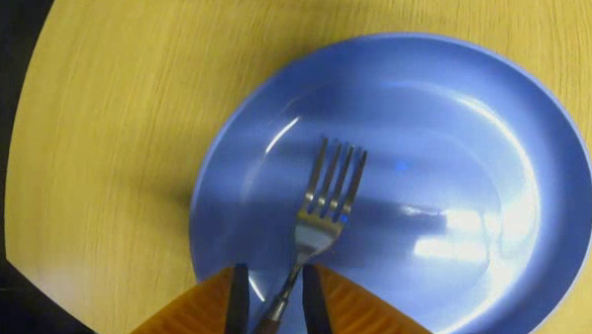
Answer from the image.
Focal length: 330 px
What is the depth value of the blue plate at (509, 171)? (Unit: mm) Around 147 millimeters.
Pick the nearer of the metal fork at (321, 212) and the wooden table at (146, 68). The metal fork.
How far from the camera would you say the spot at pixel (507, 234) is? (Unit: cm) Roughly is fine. Around 15 centimeters.
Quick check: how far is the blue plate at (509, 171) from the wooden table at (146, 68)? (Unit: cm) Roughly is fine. Around 24 centimeters.
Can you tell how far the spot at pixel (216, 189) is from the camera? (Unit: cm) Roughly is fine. Around 17 centimeters.
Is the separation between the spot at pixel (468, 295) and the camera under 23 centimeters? Yes.
